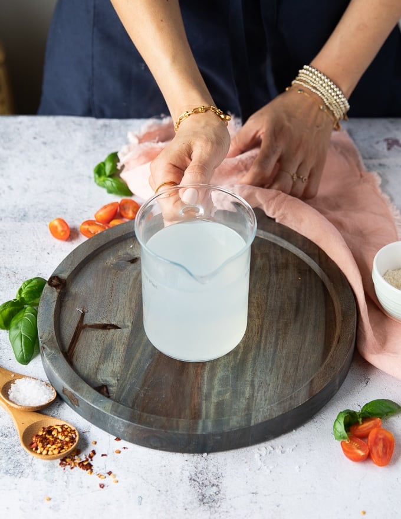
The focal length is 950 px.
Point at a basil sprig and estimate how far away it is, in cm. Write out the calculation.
Pixel: (111, 176)
Endpoints: (103, 160), (121, 196)
Apparent size = √((121 - 103)² + (196 - 160)²) = 40 px
Actual size ≈ 4.7 cm
Depth = focal length · actual size / apparent size = 950 · 4.7 / 40 = 111.6 cm
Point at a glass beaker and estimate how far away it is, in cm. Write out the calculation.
Pixel: (195, 269)
Endpoints: (195, 361), (197, 184)
Apparent size = √((197 - 195)² + (361 - 184)²) = 177 px
Actual size ≈ 16.1 cm
Depth = focal length · actual size / apparent size = 950 · 16.1 / 177 = 86.4 cm
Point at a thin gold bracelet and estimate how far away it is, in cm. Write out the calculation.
Pixel: (202, 111)
Endpoints: (177, 119), (230, 115)
Apparent size = √((230 - 177)² + (119 - 115)²) = 53 px
Actual size ≈ 5.6 cm
Depth = focal length · actual size / apparent size = 950 · 5.6 / 53 = 100.4 cm
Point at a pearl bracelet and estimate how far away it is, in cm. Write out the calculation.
Pixel: (324, 90)
Endpoints: (301, 69), (346, 112)
Apparent size = √((346 - 301)² + (112 - 69)²) = 62 px
Actual size ≈ 7.3 cm
Depth = focal length · actual size / apparent size = 950 · 7.3 / 62 = 111.9 cm
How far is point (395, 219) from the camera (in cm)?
106.0
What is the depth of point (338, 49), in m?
1.11
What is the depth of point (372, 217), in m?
1.06
